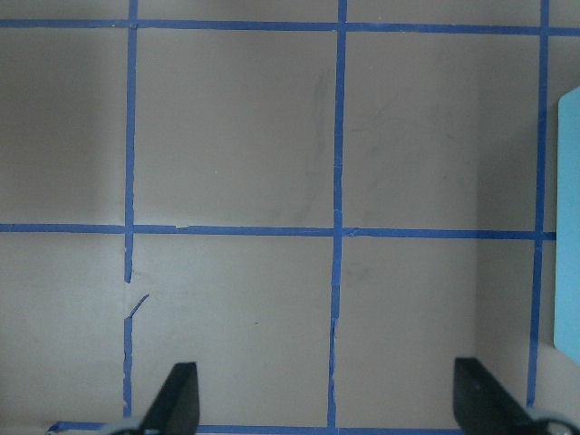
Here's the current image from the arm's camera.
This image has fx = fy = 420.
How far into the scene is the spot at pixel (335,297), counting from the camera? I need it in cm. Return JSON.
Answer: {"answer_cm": 50}
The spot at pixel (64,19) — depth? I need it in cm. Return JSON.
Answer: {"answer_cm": 48}
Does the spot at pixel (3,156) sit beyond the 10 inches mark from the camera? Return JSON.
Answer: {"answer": true}
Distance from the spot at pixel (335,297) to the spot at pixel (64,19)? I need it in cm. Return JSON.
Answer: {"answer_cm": 45}
